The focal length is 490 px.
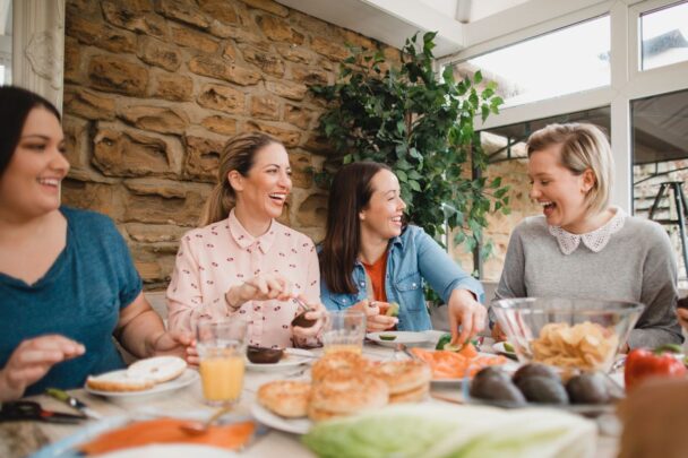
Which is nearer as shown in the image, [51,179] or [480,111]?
[51,179]

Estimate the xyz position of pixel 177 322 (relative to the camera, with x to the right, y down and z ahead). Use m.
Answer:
(-0.53, 0.30, 1.57)

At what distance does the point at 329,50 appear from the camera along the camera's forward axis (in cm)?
322

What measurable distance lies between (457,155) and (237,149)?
1.63 m

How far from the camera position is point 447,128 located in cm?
303

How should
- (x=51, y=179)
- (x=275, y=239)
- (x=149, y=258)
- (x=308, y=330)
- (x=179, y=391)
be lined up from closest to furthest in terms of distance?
(x=179, y=391), (x=51, y=179), (x=308, y=330), (x=275, y=239), (x=149, y=258)

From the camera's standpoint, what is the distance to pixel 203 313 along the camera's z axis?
1555mm

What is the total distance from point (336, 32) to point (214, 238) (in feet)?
6.47

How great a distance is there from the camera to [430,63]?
3.06m

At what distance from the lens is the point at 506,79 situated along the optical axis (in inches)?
138

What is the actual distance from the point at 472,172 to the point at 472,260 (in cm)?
68

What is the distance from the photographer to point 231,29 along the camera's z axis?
2729mm

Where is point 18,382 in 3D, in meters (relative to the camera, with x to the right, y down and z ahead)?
(-0.61, 0.29, 0.92)

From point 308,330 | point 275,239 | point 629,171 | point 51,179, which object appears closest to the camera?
point 51,179

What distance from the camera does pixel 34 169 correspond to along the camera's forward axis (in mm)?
1230

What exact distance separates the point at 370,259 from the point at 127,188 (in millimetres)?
1222

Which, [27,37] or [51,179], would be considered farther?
[27,37]

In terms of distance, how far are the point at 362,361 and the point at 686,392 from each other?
62cm

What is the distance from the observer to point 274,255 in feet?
6.35

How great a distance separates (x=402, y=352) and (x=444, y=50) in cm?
291

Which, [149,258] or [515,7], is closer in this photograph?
[149,258]

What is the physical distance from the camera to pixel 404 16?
313 centimetres

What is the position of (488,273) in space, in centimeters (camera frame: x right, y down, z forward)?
(109, 33, 372)
